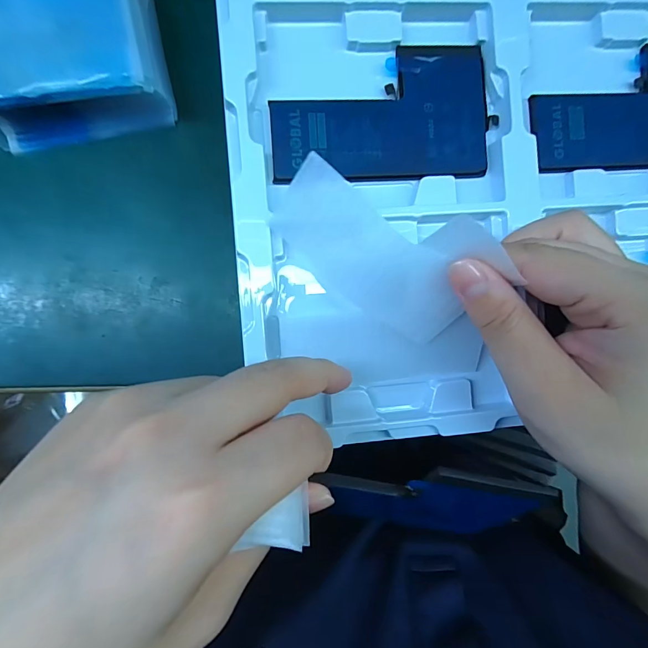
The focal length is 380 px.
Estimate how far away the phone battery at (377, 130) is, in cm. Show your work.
Opposite edges: (270, 119), (487, 110)
Real size ≈ 10.9 cm
Size in pixels = √((487 - 270)² + (119 - 110)²) = 217 px
Depth = focal length · real size / size in pixels = 380 · 10.9 / 217 = 19.1 cm
